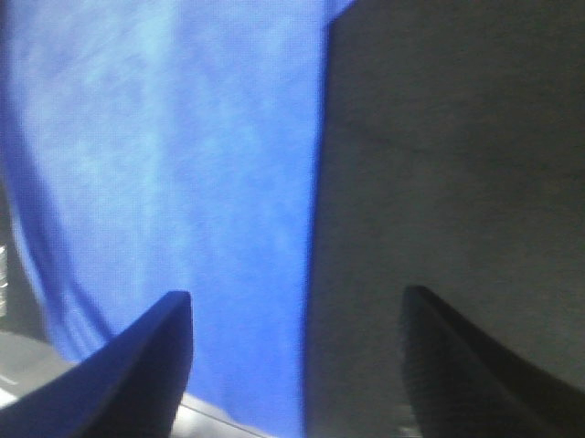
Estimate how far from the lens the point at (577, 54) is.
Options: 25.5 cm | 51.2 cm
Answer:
25.5 cm
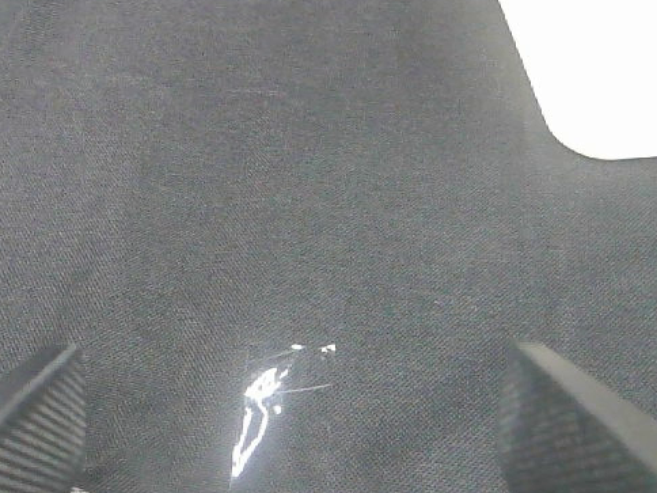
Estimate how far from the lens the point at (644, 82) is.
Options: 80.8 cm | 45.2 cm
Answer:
45.2 cm
